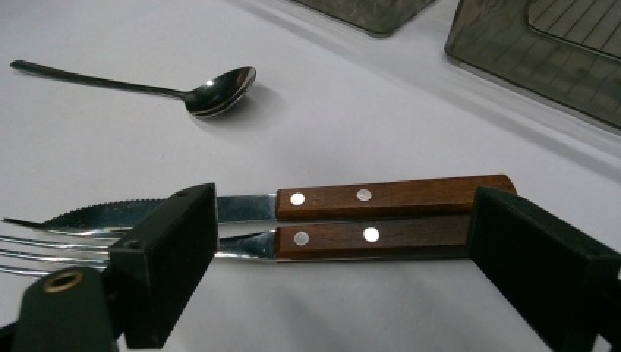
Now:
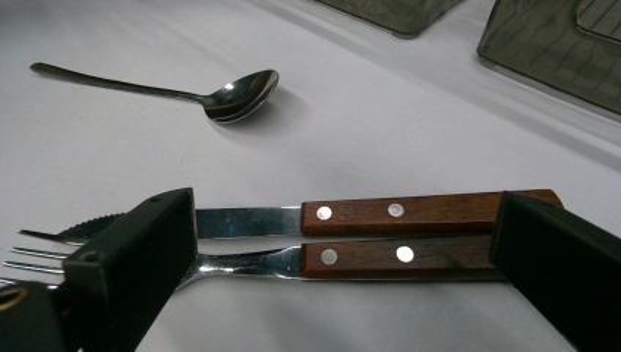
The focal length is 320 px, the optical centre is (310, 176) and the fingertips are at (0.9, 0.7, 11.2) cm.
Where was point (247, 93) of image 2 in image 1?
[226, 89]
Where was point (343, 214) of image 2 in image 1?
[315, 200]
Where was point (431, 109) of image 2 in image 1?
[401, 103]
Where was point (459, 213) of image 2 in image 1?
[422, 197]
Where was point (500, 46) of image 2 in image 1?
[465, 45]
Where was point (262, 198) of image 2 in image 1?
[241, 187]
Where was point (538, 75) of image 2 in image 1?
[499, 72]
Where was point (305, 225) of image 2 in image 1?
[279, 210]
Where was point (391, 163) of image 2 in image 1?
[362, 153]
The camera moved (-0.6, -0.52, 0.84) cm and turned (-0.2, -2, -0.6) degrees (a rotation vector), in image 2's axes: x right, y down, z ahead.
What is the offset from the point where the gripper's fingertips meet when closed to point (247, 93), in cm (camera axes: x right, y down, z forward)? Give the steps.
Same point in image 1: (226, 89)
Lens distortion: small
Without the rotation = (226, 89) rotated by (0.2, 2, 0.6) degrees = (239, 88)
Parallax in x = 239 - 247 = -8 px, too small to triangulate
Depth by eye ≈ 16.6 cm
Right of the camera = (x - centre x) · depth / focal length = (247 - 310) · 16.6 / 320 = -3.3 cm
Down from the camera = (y - centre y) · depth / focal length = (93 - 176) · 16.6 / 320 = -4.3 cm
From the fingertips = (right, down, depth) - fingertips = (-3.3, -4.3, 16.6) - (0.9, 0.7, 11.2) = (-4.2, -5.0, 5.4) cm
If I closed now, would that point be between the fingertips? no
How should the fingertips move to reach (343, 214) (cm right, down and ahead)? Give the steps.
Same point in image 1: (315, 200)
Lens distortion: small
Without the rotation = (315, 200) rotated by (0.2, 2, 0.6) degrees = (326, 199)
Parallax in x = 326 - 343 = -17 px
Pixels from centre = 326 - 310 = 16 px
Depth = (focal length · move right - pixels from centre · move ahead) / parallax = (320 · (-0.6) - 16 · 0.84) / (-17) = (-192 - 13.44) / (-17) = -205.44 / (-17) = 12.1 cm
Right of the camera = (x - centre x) · depth / focal length = (343 - 310) · 12.1 / 320 = 1.2 cm
Down from the camera = (y - centre y) · depth / focal length = (214 - 176) · 12.1 / 320 = 1.4 cm
From the fingertips = (right, down, depth) - fingertips = (1.2, 1.4, 12.1) - (0.9, 0.7, 11.2) = (0.3, 0.7, 0.9) cm
If I closed now, would that point be between the fingertips? maybe
